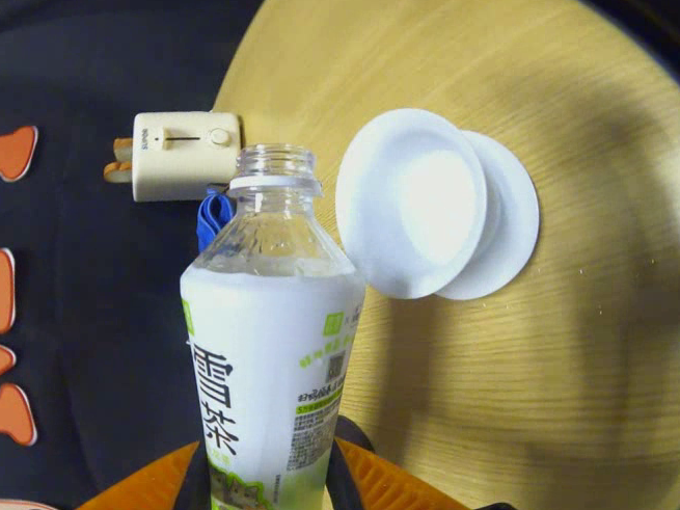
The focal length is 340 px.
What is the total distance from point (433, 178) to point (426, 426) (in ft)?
0.610

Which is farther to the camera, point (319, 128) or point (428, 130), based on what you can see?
point (319, 128)

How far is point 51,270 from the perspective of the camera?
1.402ft

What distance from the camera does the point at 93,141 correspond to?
559mm

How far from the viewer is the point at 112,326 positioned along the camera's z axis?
46.7cm

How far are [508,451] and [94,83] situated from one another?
41.79 inches

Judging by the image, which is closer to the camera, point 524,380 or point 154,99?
point 524,380

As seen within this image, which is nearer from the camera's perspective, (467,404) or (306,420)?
(306,420)

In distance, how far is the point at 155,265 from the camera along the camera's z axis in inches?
22.06

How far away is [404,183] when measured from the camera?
0.171 metres

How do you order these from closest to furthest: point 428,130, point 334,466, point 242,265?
point 242,265
point 334,466
point 428,130

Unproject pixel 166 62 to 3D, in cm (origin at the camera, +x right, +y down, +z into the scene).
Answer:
(-39.9, -60.9, 65.4)

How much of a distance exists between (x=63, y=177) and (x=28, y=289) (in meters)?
0.279

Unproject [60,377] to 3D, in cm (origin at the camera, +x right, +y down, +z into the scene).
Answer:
(-46.2, 22.0, 37.3)

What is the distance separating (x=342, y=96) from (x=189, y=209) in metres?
0.490

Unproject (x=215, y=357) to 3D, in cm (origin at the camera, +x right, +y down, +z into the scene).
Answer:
(-3.3, 3.1, 8.0)

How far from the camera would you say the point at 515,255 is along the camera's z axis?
0.149 m

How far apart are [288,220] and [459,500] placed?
238 millimetres

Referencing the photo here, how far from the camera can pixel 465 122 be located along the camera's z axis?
0.588 feet

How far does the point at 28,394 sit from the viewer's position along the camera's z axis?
1.052 ft

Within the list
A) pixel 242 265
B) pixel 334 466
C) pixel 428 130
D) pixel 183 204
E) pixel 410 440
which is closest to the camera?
pixel 242 265

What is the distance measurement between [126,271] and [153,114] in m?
0.331

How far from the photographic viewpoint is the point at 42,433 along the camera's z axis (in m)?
0.305
